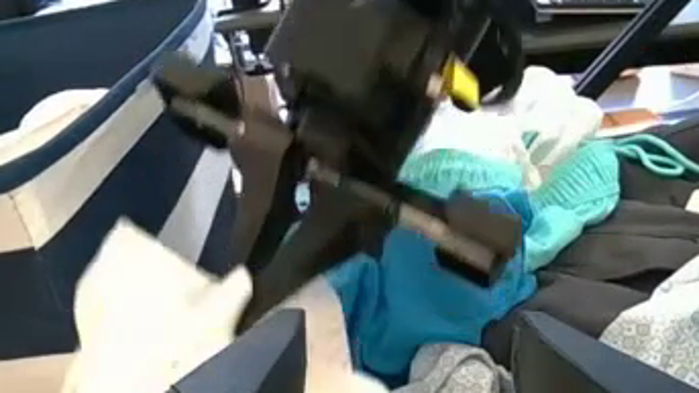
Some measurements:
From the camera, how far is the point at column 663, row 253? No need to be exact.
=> 46 cm
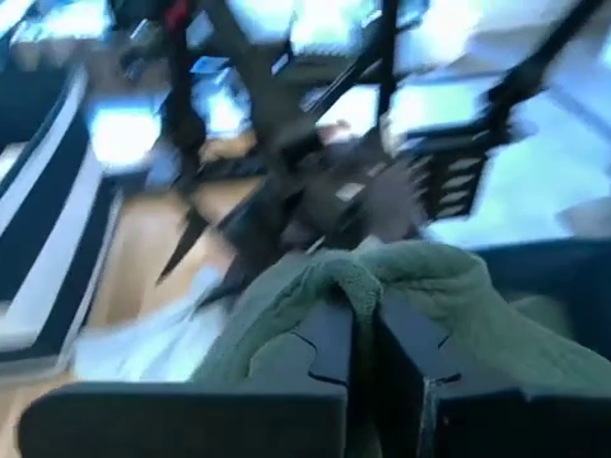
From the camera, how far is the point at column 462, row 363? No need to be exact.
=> 6 cm
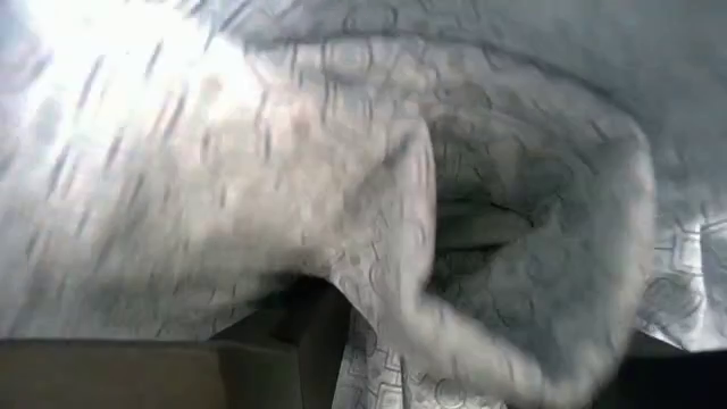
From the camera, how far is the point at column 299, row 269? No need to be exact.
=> 8 cm
